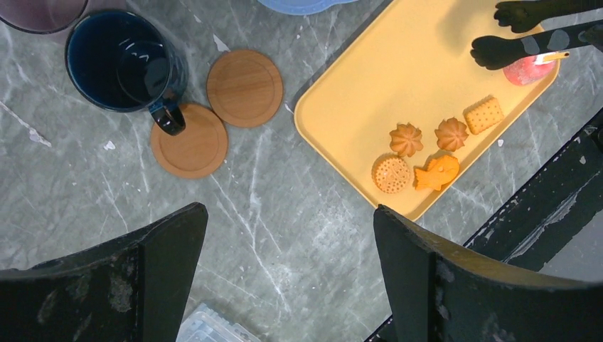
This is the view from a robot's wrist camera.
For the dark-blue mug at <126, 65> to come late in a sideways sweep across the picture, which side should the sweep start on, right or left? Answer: right
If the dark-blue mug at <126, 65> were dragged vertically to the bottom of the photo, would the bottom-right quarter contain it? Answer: no
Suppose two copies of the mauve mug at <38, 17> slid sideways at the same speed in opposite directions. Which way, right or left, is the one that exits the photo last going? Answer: right
